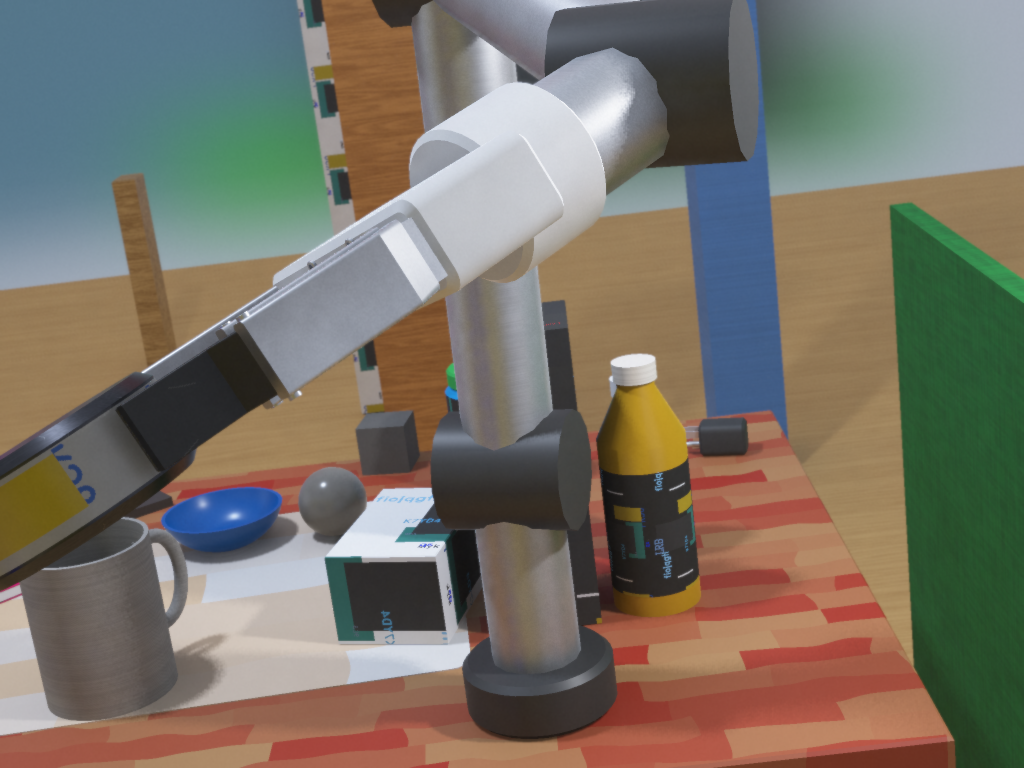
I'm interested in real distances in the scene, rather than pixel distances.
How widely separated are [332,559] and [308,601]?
11.1 centimetres

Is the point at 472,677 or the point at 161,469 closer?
the point at 161,469

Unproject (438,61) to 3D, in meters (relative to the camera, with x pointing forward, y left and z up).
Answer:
(0.843, 0.040, 0.175)

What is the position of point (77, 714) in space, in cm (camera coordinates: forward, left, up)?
(102.3, 28.6, -21.8)

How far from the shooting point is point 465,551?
1112mm

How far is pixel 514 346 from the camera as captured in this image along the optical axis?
0.882m

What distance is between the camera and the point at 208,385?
1.598 ft

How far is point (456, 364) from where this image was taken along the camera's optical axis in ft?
2.951

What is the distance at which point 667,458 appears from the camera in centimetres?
104.0

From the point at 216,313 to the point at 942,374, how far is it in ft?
12.991

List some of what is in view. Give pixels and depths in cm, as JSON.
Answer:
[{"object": "ball", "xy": [332, 500], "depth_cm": 125.5}, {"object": "charger", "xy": [720, 436], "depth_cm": 134.8}]

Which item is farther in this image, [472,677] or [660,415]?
[660,415]

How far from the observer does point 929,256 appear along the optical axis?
1.294 metres

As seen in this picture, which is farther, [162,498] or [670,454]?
[162,498]

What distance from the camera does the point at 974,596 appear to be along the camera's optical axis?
127.9 centimetres

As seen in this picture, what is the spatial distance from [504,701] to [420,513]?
230 mm

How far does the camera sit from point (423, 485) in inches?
54.31

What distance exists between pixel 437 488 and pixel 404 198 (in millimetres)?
396
